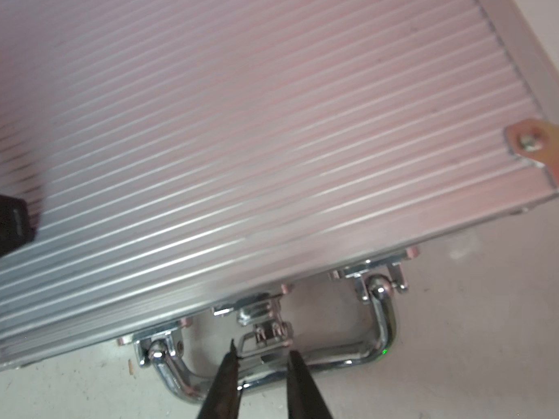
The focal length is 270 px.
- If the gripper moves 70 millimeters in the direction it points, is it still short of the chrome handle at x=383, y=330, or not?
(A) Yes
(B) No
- (B)
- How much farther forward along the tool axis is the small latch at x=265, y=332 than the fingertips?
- 14 millimeters.
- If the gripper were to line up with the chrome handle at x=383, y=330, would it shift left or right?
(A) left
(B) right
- (B)
